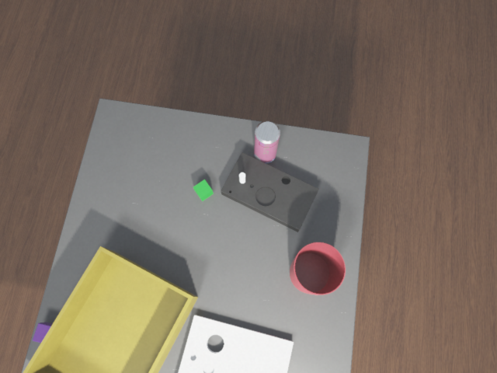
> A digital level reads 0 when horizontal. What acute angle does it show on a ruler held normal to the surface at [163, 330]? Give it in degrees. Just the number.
90
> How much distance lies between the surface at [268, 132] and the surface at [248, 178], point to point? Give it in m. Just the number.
0.13
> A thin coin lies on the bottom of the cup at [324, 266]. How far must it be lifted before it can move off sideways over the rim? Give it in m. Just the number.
0.13
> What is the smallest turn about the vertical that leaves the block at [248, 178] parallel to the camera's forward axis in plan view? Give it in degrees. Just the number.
63
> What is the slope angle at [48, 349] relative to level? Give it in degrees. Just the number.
90
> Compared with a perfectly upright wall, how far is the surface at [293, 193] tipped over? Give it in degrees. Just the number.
90
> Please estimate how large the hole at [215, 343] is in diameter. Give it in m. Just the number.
0.04
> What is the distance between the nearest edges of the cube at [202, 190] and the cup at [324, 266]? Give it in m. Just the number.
0.24
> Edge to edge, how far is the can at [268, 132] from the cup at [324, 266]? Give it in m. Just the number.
0.22
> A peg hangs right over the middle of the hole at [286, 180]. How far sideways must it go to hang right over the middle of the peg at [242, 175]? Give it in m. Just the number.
0.10
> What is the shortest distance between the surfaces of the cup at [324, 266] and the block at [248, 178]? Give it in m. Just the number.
0.05
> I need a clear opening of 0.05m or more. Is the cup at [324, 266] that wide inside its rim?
Yes
